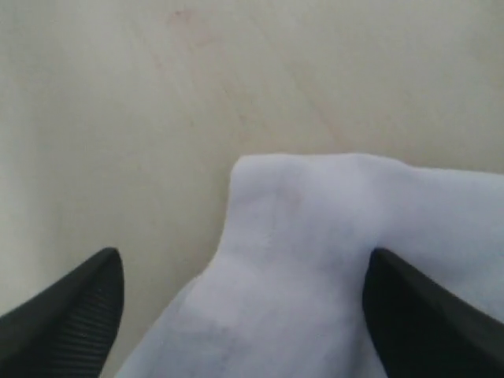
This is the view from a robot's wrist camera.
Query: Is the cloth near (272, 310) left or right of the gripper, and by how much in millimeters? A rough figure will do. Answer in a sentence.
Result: Seen from the wrist camera, the cloth near (272, 310) is offset from the fingertips by 7 millimeters right.
